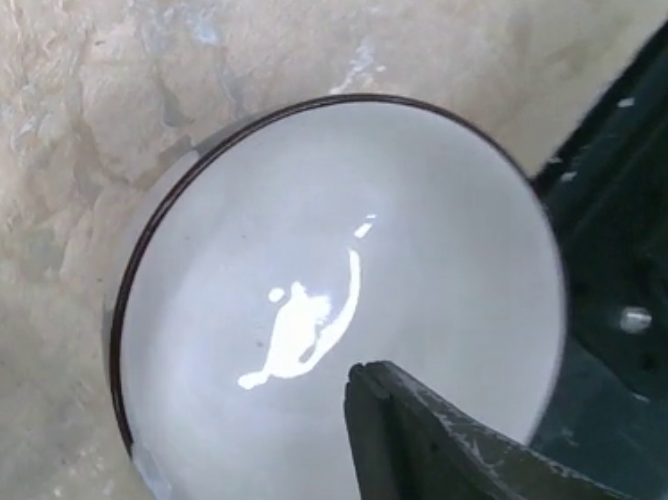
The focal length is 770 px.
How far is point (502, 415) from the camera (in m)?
0.20
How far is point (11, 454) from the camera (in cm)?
22.3
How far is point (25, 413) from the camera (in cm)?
22.2
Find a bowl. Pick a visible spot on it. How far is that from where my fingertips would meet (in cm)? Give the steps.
Where the fingertips would meet: pixel (181, 380), depth ≈ 14.8 cm
Bowl: pixel (345, 243), depth ≈ 21.7 cm
Forward = object depth − fingertip depth = 21.7 − 14.8 = 6.9 cm
Right of the fingertips ≈ 4.3 cm
Down from the fingertips ≈ -2.7 cm
Distance = √(forward² + right² + down²) = √(6.9² + 4.3² + (-2.7)²) = 8.6 cm
